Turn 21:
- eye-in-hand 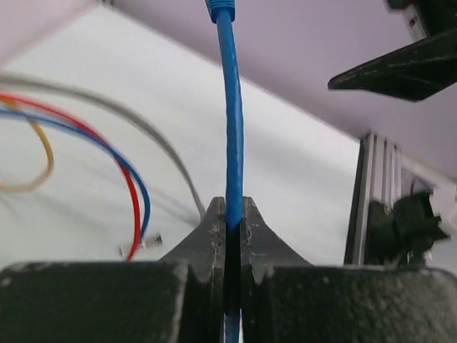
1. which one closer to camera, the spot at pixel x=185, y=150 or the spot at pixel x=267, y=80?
spot at pixel x=185, y=150
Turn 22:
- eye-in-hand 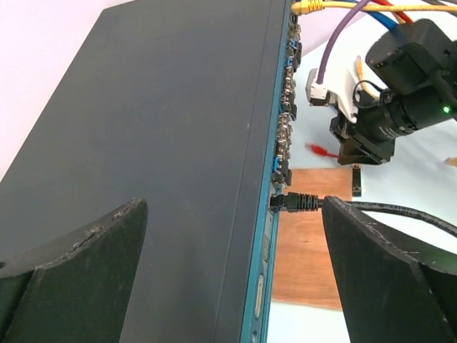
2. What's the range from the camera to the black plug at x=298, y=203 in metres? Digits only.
0.231
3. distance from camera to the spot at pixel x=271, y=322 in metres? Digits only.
0.452
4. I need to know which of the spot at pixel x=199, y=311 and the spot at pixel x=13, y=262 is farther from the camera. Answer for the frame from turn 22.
spot at pixel x=199, y=311
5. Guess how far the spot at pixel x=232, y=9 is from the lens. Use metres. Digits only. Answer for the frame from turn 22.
0.353
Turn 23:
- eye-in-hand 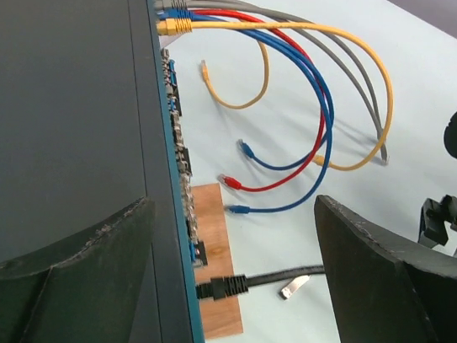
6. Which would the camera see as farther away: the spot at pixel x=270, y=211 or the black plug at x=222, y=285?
spot at pixel x=270, y=211
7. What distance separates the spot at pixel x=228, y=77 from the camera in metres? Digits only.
0.623
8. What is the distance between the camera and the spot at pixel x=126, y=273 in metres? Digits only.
0.116
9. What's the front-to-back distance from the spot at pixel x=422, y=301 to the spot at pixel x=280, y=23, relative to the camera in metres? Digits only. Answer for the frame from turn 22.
0.242
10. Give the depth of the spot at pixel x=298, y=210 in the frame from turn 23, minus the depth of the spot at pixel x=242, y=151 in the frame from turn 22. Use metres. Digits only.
0.266
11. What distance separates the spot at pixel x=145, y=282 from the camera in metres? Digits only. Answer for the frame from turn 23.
0.177
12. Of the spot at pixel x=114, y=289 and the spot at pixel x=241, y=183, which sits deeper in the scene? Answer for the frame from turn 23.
spot at pixel x=241, y=183
